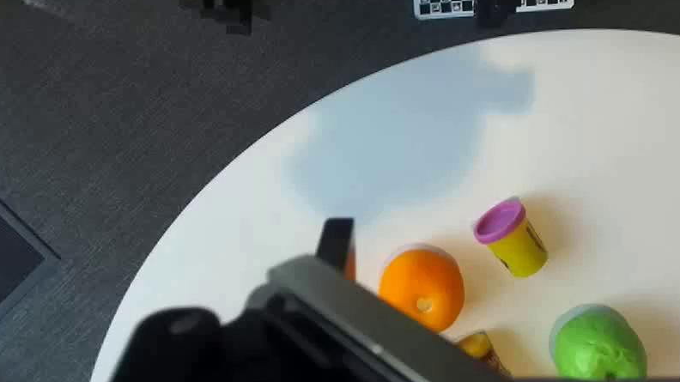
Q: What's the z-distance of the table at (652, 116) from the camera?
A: 55.5 centimetres.
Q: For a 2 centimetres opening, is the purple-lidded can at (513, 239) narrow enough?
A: No.
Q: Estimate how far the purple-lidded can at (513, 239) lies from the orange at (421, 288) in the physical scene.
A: 8.8 centimetres.
